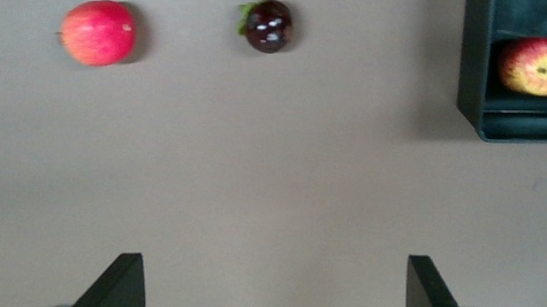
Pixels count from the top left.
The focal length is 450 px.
Does the dark red round fruit @ (267,24) sit sideways between the apple and the image's left edge? -> yes
If someone slid the plain pinkish-red round fruit @ (98,32) farther out on the gripper's same side, would it move right or left as seen by the camera? -> left
If someone who confuses left with right were asked to point at the object on the left here, which would they point at, the dark red round fruit @ (267,24) or the apple? -> the apple
